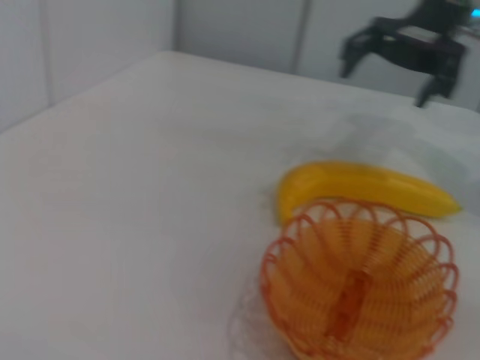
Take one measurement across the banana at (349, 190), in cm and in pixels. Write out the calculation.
True size ≈ 16.3 cm
Edges: (276, 194), (438, 186)
Apparent size = √((438 − 276)² + (194 − 186)²) = 162 px
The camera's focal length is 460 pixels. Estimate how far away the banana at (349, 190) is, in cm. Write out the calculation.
Depth = focal length × true size / apparent size = 460 × 16.3 / 162 = 46.3 cm
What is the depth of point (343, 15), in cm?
75.6
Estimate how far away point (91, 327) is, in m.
0.30
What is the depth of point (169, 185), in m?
0.46
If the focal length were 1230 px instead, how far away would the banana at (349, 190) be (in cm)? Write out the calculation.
Depth = focal length × true size / apparent size = 1230 × 16.3 / 162 = 123.8 cm
